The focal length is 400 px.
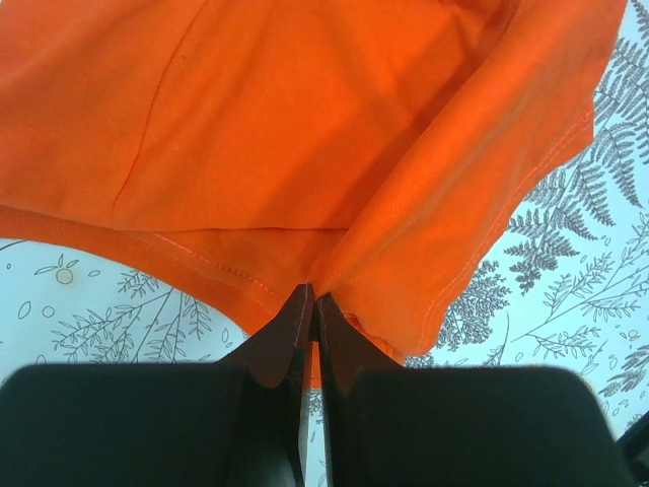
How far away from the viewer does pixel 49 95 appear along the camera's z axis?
0.529 ft

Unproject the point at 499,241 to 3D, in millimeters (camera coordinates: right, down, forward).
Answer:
(103, -3, 224)

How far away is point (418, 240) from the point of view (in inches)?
7.24

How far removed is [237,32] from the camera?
163mm

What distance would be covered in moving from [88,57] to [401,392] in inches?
7.20

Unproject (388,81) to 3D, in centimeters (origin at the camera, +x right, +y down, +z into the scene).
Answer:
(3.3, -7.4, 17.8)

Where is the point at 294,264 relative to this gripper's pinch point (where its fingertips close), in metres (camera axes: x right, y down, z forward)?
(-0.010, -0.009, 0.056)

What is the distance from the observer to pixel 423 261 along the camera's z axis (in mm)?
190

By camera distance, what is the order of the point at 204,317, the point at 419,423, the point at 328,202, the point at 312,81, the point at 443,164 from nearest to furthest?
the point at 419,423
the point at 443,164
the point at 312,81
the point at 328,202
the point at 204,317

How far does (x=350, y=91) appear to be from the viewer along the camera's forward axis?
0.582 feet

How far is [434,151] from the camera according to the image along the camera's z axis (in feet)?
0.503

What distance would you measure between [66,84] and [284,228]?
0.111m

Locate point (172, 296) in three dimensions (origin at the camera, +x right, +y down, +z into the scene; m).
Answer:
(-0.076, 0.026, 0.210)

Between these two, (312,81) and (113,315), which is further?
(113,315)

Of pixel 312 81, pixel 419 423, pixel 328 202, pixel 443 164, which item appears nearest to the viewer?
pixel 419 423

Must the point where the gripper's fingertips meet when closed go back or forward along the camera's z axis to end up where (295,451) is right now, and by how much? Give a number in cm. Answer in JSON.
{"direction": "back", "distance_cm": 8.4}

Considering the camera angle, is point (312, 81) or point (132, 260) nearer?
point (312, 81)

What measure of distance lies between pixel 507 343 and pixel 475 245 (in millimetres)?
87

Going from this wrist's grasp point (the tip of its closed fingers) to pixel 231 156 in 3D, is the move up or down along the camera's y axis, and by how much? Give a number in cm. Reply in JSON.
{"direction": "up", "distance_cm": 5.9}

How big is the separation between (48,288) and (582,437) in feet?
0.759

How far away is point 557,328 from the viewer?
24.8 centimetres

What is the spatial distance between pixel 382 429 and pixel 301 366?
5.1 cm

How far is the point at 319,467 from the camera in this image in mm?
257

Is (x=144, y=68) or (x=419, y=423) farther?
(x=144, y=68)

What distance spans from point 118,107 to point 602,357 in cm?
31.8

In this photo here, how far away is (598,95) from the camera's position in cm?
20.5

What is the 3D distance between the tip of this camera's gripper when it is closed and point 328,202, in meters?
0.061
